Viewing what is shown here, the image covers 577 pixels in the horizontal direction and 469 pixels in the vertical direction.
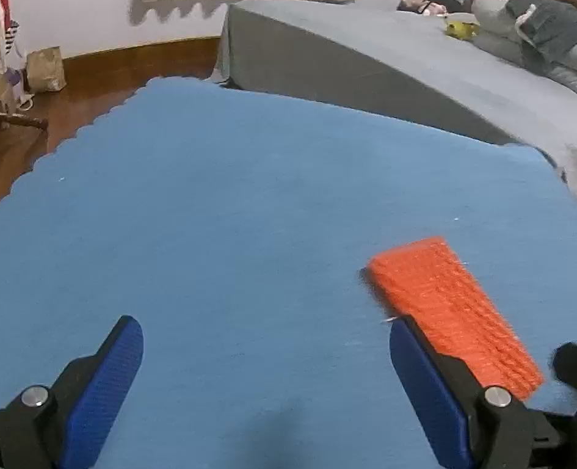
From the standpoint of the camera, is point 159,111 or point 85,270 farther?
point 159,111

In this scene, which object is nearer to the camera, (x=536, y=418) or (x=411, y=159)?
(x=536, y=418)

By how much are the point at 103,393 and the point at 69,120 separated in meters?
1.866

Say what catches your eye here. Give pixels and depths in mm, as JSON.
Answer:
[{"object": "blue cloth", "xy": [204, 223], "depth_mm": 274}, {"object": "orange textured slab", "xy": [454, 308], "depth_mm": 213}]

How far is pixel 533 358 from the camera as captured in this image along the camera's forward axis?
0.668 ft

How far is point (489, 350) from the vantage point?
0.191m

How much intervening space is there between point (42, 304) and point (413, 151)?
0.376 m

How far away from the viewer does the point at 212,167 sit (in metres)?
0.334

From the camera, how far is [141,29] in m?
1.961

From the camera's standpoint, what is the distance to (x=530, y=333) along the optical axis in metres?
0.219

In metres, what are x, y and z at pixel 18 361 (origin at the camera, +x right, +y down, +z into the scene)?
(-0.153, 0.075, 0.166)

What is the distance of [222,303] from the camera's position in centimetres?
22.1

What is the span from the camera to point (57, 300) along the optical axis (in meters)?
0.203

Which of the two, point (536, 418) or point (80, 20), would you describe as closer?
point (536, 418)

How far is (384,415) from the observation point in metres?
0.175

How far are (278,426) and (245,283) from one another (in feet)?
0.315

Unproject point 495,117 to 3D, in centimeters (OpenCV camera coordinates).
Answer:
(48.5, -26.7, 75.1)

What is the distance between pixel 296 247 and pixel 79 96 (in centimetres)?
205.1
